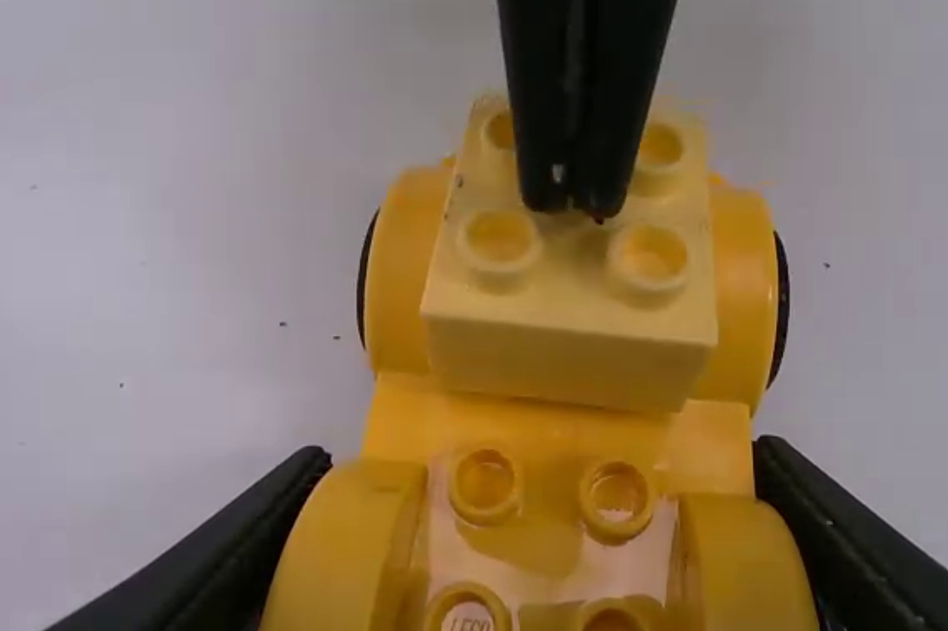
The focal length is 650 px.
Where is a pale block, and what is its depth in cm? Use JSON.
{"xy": [568, 353], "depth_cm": 7.3}
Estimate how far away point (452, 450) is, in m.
0.085
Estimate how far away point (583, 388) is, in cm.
7.9
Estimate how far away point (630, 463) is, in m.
0.080
